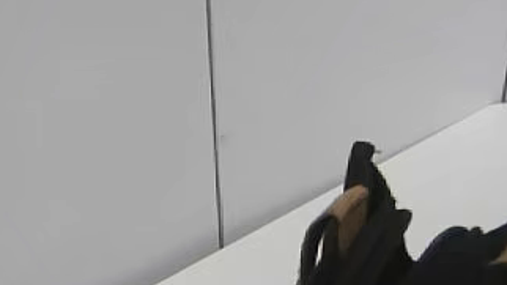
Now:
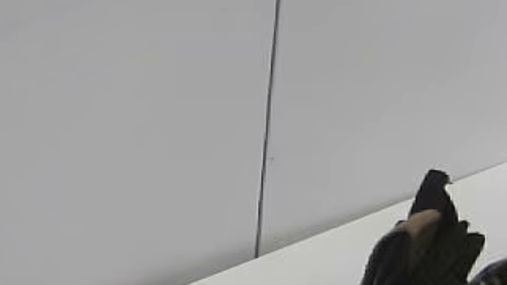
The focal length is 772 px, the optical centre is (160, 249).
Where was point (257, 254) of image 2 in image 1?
[222, 244]
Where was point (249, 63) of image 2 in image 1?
[188, 51]
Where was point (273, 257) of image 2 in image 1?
[238, 245]
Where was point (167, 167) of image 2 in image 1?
[118, 167]
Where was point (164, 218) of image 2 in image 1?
[122, 219]
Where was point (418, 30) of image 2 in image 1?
out of view
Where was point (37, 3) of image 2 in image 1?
out of view
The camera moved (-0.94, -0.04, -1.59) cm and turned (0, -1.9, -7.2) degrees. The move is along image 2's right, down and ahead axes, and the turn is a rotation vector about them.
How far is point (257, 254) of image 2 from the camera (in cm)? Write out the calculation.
In image 1: (222, 244)
Lens distortion: small
Without the rotation = (222, 244) rotated by (0, 1.9, 7.2) degrees = (248, 253)
Shift in x = 248 − 257 = -9 px, too small to triangulate
Estimated depth ≈ 66.6 cm
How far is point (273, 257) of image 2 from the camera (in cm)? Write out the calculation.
In image 1: (238, 245)
Lens distortion: small
Without the rotation = (238, 245) rotated by (0, 1.9, 7.2) degrees = (264, 256)
Shift in x = 264 − 273 = -9 px, too small to triangulate
Estimated depth ≈ 63.9 cm
